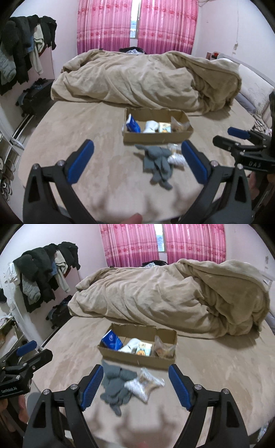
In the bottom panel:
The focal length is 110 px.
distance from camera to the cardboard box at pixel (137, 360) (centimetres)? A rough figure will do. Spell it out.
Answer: Thirty-two centimetres.
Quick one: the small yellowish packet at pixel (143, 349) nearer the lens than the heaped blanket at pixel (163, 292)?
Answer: Yep.
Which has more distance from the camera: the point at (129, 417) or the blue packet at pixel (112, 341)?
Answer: The blue packet at pixel (112, 341).
